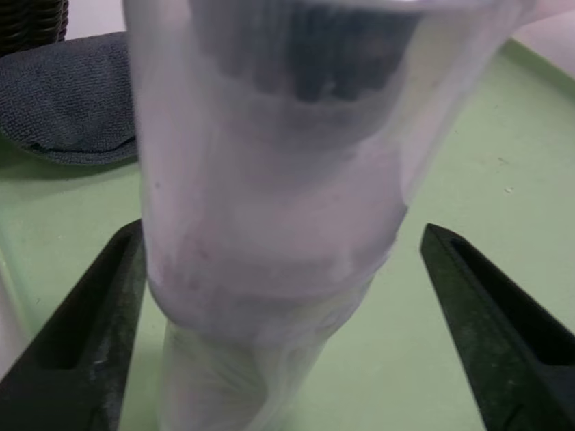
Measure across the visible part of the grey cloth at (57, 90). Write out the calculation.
Actual size ≈ 5.2 cm
Edges: (51, 44), (68, 163)
Size in the image = sqrt((68 - 51)^2 + (163 - 44)^2) = 120 px
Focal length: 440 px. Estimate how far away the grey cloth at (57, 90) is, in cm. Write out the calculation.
Depth = focal length * actual size / size in the image = 440 * 5.2 / 120 = 19.1 cm
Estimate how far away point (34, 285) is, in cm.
17.9
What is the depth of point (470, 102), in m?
0.299
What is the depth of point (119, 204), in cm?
20.9
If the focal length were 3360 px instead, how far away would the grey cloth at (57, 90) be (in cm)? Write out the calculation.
Depth = focal length * actual size / size in the image = 3360 * 5.2 / 120 = 145.6 cm
